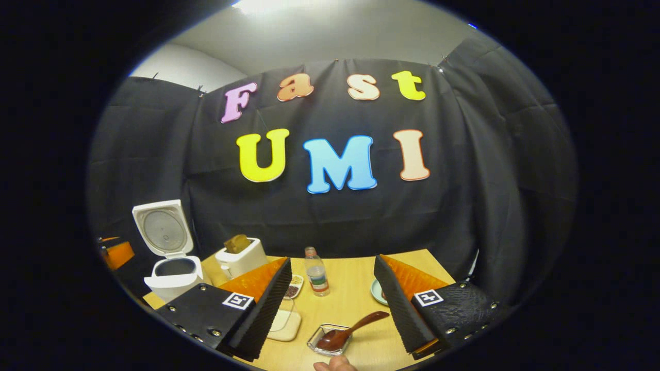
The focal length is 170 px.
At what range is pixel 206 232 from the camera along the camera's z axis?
82.8cm

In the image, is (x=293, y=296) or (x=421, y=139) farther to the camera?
(x=421, y=139)

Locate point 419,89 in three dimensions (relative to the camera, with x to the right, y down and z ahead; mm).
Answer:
(552, -707, 756)

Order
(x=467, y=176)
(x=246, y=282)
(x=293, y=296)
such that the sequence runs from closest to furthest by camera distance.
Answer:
(x=246, y=282)
(x=293, y=296)
(x=467, y=176)

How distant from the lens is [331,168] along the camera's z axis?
2.619 feet

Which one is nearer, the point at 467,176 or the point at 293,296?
the point at 293,296

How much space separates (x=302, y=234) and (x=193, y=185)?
2.694 ft

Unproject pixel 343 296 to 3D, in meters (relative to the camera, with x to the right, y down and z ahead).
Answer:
(0.036, 0.401, 0.437)

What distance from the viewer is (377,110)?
78.5 cm

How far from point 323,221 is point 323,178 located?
23.9 cm

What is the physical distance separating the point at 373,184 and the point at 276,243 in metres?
0.62

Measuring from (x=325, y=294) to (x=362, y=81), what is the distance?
1.21 metres

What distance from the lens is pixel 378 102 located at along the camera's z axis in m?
0.79

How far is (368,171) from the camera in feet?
2.57

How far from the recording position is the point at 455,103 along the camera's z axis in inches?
27.88

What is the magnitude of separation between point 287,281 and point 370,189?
0.70 meters

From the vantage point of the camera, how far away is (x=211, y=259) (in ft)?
2.12

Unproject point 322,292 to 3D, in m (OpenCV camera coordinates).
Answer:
(-0.032, 0.386, 0.443)

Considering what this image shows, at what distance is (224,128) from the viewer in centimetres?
80.0

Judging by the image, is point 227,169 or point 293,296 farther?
point 227,169

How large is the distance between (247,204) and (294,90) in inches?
31.93

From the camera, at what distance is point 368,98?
31.22 inches

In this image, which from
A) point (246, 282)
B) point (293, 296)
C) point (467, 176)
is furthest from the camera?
point (467, 176)
